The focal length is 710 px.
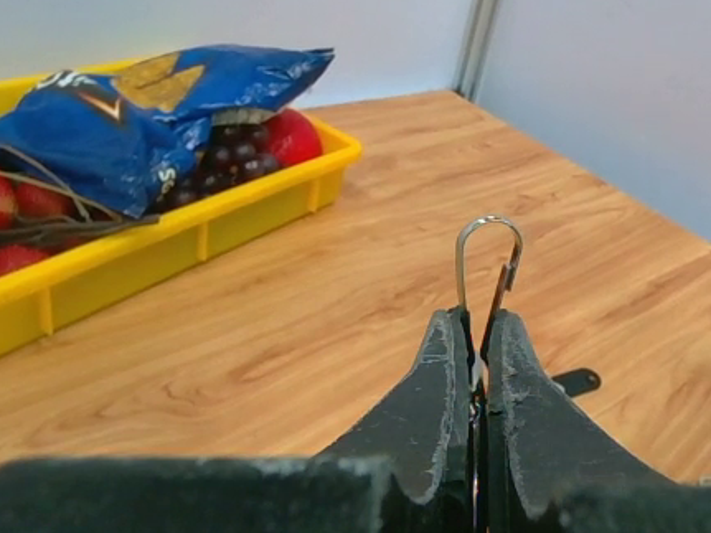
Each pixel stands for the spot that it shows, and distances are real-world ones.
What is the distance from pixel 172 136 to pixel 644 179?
1.968 ft

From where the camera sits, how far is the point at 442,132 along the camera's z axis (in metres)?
0.88

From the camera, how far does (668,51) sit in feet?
2.62

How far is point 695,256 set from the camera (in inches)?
28.59

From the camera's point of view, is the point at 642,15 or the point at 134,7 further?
the point at 642,15

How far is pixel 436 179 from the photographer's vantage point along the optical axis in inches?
30.48

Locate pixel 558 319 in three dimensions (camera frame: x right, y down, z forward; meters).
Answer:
(0.175, 0.046, 0.596)

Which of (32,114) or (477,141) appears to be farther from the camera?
(477,141)

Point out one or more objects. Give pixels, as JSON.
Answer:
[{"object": "keyring", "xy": [485, 248]}]

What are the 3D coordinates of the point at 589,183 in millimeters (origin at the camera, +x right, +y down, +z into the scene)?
(285, -100, 832)

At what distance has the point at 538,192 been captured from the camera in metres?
0.79

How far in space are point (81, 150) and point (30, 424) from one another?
17.6cm

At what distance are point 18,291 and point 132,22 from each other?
369 millimetres

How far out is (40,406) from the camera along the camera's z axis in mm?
453

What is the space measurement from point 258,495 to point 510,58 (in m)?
1.03

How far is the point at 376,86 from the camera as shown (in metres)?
0.96

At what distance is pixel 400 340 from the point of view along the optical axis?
21.40 inches

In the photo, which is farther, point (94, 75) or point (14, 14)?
point (14, 14)
